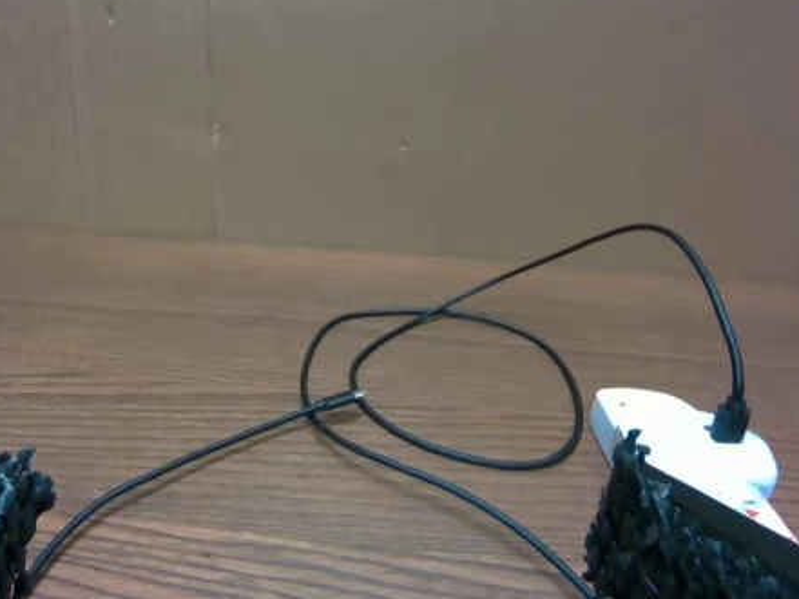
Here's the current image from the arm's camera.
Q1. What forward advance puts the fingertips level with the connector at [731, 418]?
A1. 15.8cm

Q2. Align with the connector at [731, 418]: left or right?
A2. Right

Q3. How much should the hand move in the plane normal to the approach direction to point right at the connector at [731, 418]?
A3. Right 19.9cm / down 11.3cm

